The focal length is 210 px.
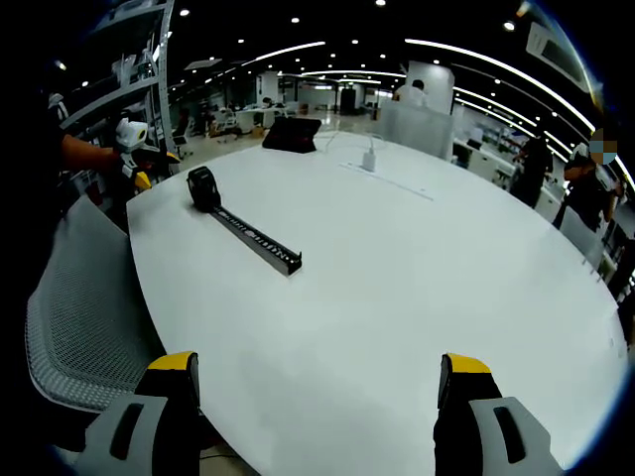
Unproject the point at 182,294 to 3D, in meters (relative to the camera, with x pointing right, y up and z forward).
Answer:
(-0.180, -0.053, 0.231)

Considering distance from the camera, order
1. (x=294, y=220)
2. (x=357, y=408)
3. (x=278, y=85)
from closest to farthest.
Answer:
(x=357, y=408) < (x=294, y=220) < (x=278, y=85)

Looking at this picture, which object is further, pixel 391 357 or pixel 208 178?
pixel 208 178

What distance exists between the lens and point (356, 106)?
441.3 cm

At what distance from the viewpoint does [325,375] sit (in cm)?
17.4

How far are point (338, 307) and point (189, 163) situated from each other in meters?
3.542

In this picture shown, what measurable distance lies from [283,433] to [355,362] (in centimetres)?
9.8

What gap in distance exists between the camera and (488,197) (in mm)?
518

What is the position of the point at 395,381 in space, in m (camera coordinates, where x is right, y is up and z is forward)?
(0.074, -0.123, 0.167)

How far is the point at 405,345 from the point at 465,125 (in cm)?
507.3

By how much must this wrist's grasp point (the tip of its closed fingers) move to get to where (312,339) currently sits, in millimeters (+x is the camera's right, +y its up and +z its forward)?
(-11, -25, 76)

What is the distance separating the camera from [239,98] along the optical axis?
402.0cm

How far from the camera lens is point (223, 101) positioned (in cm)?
383.3

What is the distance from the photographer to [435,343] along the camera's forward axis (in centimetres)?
19.5

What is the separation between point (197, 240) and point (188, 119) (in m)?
5.225

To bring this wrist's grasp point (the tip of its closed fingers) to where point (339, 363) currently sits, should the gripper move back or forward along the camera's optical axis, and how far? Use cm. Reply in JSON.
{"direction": "forward", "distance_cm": 5.8}

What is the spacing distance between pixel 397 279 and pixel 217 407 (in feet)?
0.840

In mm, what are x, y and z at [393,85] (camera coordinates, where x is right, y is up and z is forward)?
(1813, 4116, 3687)

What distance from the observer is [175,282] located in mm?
244

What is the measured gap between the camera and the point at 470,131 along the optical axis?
3.016 meters

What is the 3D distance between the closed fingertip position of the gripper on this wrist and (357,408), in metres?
0.086

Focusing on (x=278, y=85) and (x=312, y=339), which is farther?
(x=278, y=85)

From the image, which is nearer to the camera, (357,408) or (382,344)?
(357,408)

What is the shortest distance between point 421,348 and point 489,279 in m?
0.196

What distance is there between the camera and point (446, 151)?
2.865 ft

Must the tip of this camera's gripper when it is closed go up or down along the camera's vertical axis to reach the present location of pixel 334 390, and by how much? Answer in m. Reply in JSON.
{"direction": "down", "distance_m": 0.063}

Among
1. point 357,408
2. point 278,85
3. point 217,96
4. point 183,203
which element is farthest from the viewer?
point 278,85
